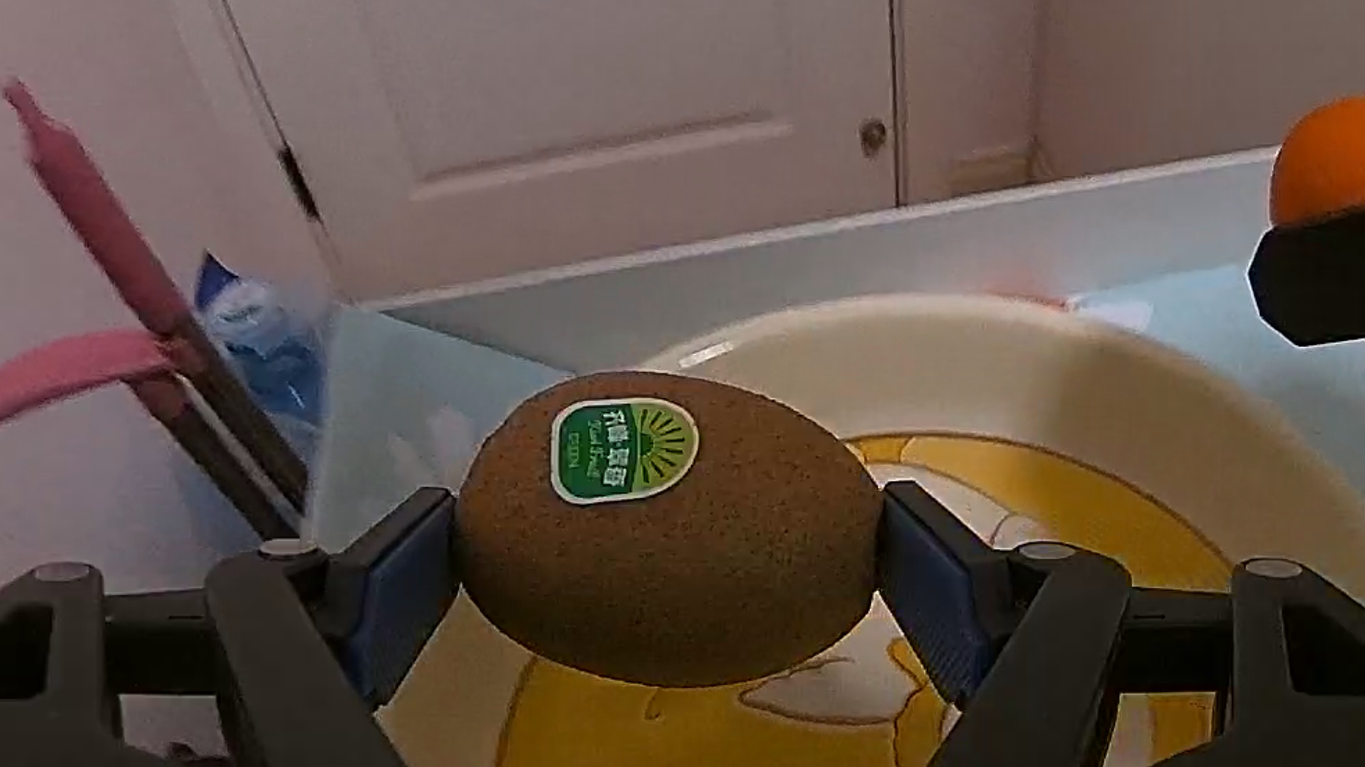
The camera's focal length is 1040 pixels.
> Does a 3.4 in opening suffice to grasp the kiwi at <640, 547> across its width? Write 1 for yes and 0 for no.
1
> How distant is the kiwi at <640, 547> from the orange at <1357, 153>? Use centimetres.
About 12.0 cm, straight-line.
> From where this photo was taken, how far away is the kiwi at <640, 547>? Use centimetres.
About 12.8 cm from the camera.
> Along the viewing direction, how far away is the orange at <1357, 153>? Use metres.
0.131 m or so.
